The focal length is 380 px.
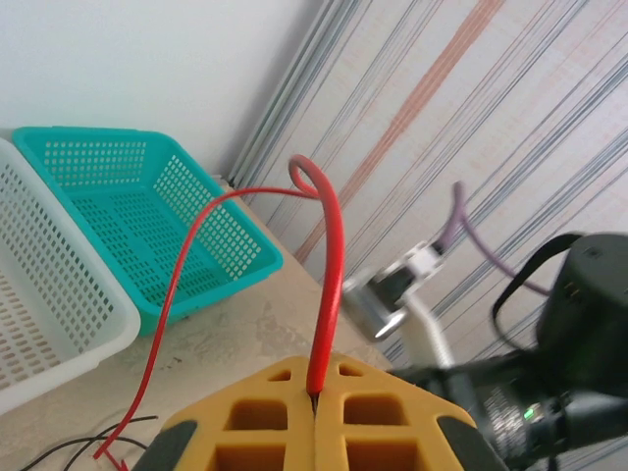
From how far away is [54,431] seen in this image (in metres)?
0.378

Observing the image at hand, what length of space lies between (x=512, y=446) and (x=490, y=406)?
0.021 meters

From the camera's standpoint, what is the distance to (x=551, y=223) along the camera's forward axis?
629mm

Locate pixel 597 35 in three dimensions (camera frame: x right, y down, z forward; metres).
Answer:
(0.427, -0.293, 0.563)

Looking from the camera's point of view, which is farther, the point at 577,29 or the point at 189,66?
the point at 189,66

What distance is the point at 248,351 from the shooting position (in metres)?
0.583

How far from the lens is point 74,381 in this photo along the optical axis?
42.1 centimetres

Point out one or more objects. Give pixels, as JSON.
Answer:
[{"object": "red cable", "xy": [332, 256]}]

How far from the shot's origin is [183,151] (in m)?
0.694

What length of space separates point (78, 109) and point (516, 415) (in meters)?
0.704

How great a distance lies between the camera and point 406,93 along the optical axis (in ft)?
2.370

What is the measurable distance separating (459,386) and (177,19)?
672mm

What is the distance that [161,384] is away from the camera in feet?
1.549

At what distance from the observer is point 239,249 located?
2.134 feet

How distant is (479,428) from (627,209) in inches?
22.39

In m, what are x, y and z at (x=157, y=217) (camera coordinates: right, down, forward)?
(-0.273, -0.028, 0.684)

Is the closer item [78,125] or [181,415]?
[181,415]
